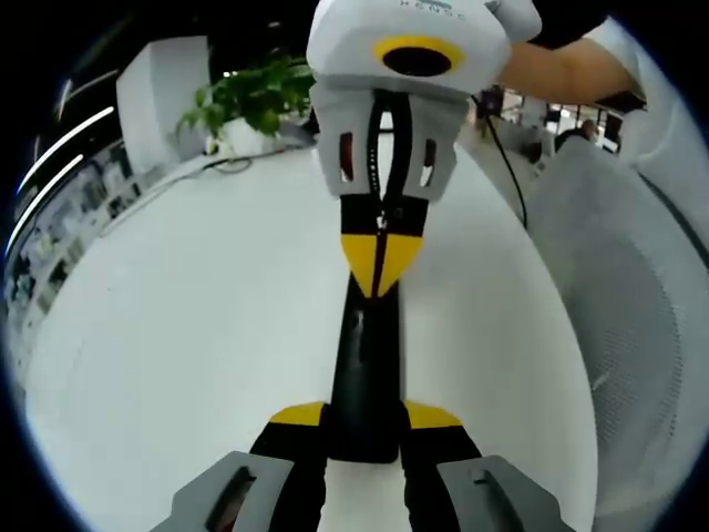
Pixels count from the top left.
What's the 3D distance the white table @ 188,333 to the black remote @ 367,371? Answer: The vector from the white table @ 188,333 to the black remote @ 367,371 has a length of 6.3 inches.
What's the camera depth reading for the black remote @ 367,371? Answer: The estimated depth of the black remote @ 367,371 from the camera is 5.1 inches.
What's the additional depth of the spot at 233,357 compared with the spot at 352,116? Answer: Depth-wise, the spot at 233,357 exceeds the spot at 352,116 by 2.0 inches.
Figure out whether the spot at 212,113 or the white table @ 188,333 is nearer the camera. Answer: The white table @ 188,333 and the spot at 212,113 differ in depth, and the closer of them is the white table @ 188,333.
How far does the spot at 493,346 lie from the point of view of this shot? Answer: From the lens, the spot at 493,346 is about 5.8 inches away.
